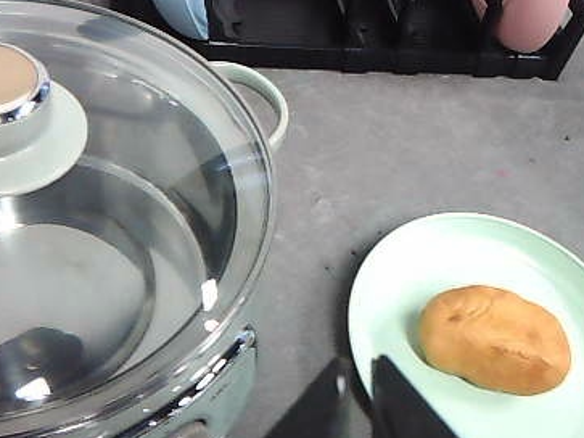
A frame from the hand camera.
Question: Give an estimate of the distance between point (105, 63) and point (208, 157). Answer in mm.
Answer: 77 mm.

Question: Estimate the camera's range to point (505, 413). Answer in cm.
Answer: 45.4 cm.

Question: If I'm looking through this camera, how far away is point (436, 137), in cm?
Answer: 59.9 cm.

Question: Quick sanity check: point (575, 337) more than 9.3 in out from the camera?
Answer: Yep.

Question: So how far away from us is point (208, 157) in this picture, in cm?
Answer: 39.5 cm.

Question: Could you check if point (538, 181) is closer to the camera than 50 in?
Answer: Yep.

